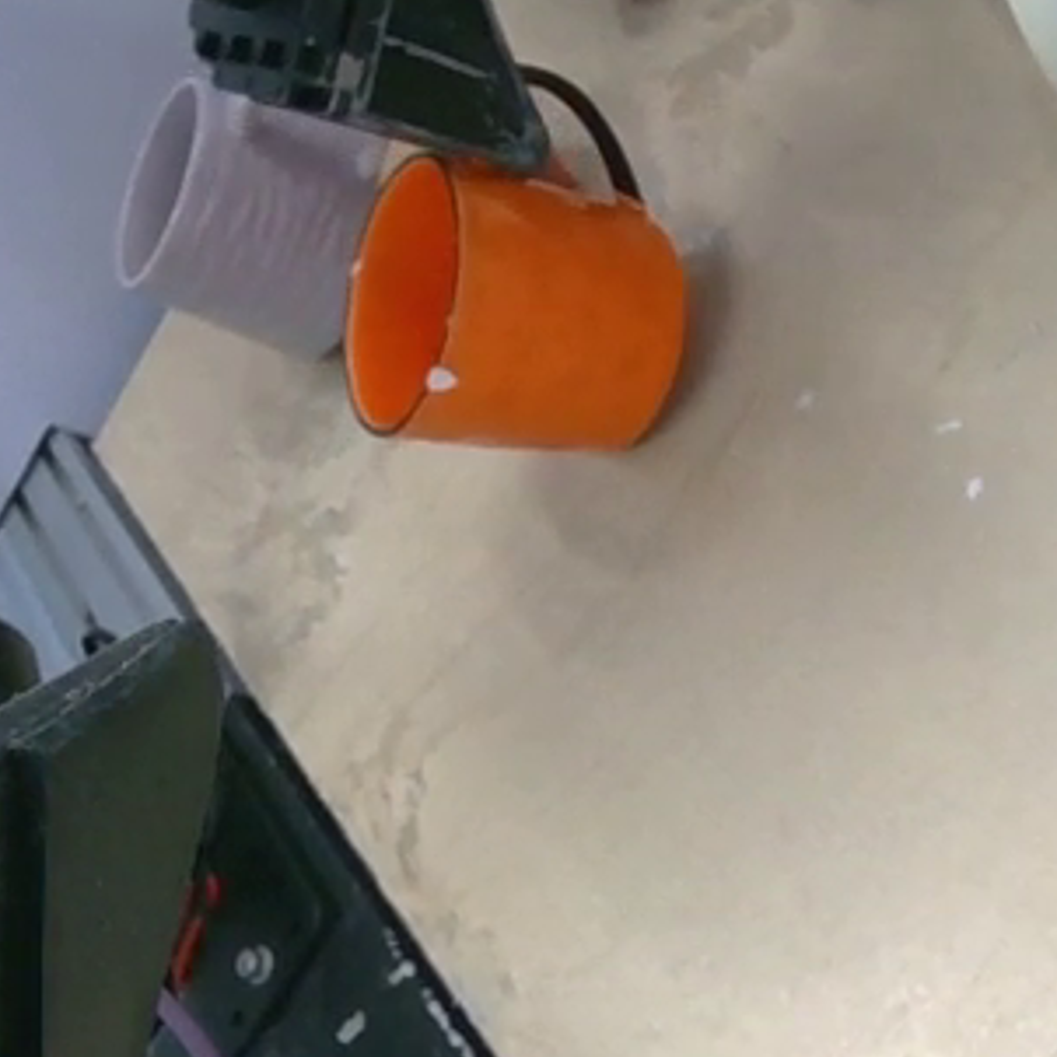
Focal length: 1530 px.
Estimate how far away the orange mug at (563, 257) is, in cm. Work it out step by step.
True size ≈ 10.4 cm
Endpoints: (358, 257), (677, 257)
Size in the image = 677 − 358 = 319 px
Depth = focal length × true size ÷ size in the image = 1530 × 10.4 ÷ 319 = 49.9 cm
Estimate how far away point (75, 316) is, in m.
0.788
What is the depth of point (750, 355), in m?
0.496
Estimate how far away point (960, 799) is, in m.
0.398
